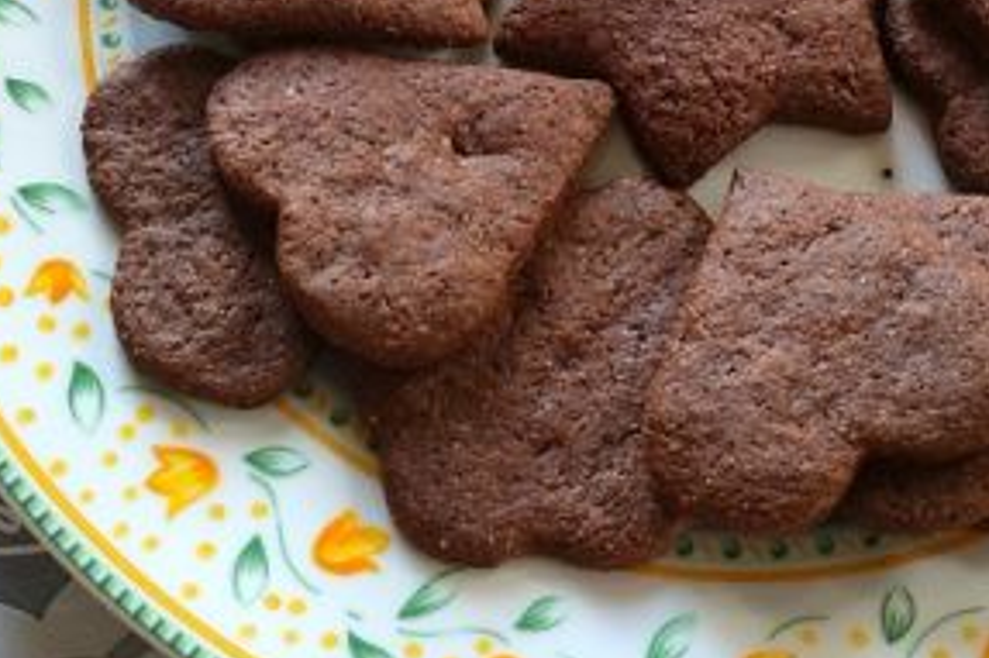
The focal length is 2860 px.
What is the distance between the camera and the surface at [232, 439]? ~42.8 cm.
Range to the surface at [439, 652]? ~41.4 cm.
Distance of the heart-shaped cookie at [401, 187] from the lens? ~43.1 cm.
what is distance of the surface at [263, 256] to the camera ~43.7 cm.
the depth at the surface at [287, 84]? ~44.0 cm.
